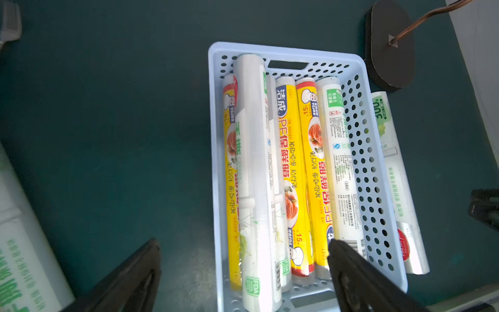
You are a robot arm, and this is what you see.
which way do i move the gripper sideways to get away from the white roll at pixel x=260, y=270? Left.
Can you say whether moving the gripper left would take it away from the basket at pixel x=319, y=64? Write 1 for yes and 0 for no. 1
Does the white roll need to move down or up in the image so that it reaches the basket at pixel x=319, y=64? Up.
